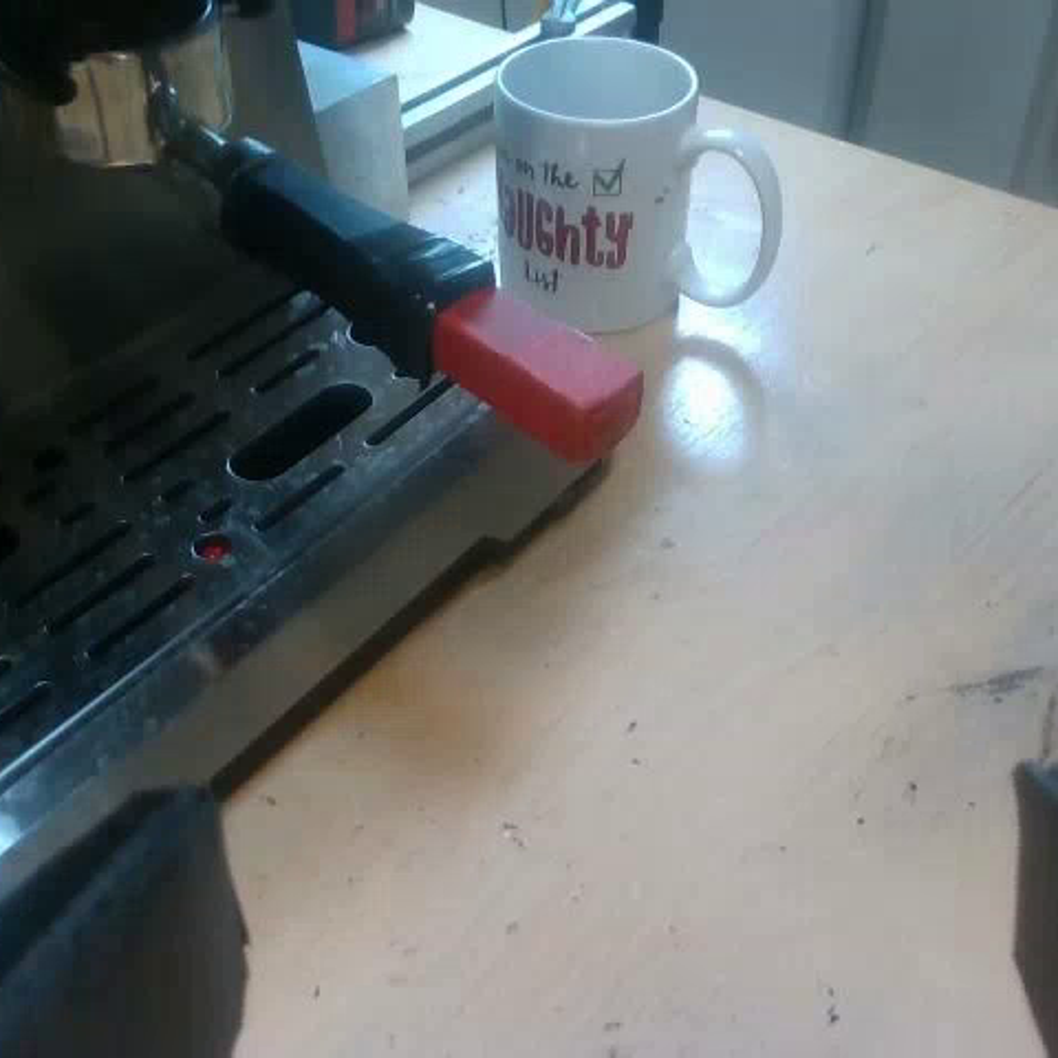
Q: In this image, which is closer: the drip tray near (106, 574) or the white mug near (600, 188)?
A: drip tray
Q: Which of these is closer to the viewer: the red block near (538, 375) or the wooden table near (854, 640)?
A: red block
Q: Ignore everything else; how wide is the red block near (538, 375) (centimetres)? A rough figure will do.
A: 3
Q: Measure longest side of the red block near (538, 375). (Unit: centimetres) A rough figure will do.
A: 5
